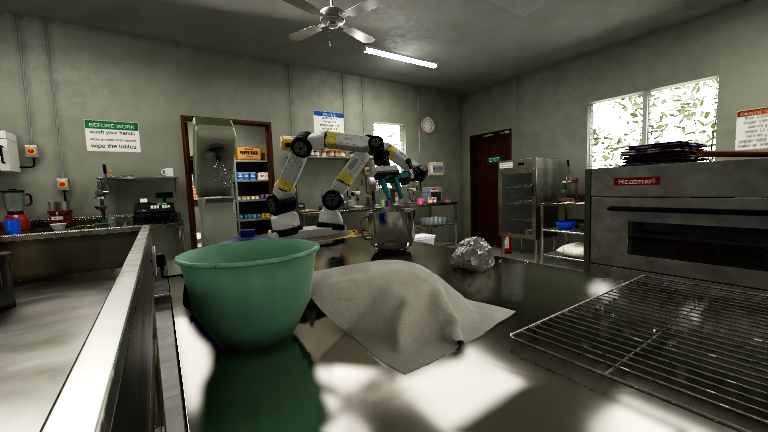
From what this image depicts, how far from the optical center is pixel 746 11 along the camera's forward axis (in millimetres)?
3325

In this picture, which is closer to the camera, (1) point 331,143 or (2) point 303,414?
(2) point 303,414

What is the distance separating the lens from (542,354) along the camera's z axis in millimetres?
508

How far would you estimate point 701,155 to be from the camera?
1.374 metres

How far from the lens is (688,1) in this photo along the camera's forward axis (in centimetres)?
328.7

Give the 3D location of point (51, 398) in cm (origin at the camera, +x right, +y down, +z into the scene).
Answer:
(-47.2, 25.9, 47.2)

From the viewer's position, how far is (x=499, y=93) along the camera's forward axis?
5737 millimetres

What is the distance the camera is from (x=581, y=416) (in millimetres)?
372

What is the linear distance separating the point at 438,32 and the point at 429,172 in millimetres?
2602

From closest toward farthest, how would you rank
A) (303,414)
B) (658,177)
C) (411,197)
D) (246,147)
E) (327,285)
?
1. (303,414)
2. (327,285)
3. (658,177)
4. (411,197)
5. (246,147)

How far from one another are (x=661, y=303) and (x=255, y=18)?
388.6 cm

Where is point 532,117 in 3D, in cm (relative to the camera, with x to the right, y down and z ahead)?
(235.5, -156.2, 527.5)

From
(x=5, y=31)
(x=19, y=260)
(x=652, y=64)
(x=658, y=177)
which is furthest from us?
(x=652, y=64)

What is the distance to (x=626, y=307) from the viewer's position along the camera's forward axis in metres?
0.683

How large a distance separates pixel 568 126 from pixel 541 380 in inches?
207.06

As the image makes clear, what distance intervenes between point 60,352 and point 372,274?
59.0 centimetres

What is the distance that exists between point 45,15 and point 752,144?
7026 millimetres

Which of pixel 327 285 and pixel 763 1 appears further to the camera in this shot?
pixel 763 1

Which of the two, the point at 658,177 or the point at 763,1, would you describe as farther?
the point at 763,1

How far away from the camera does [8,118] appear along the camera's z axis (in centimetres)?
311.5

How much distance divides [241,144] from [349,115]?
3158 millimetres

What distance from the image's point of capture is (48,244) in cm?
119.8

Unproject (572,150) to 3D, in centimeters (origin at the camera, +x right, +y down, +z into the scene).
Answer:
(272.6, -94.7, 480.9)
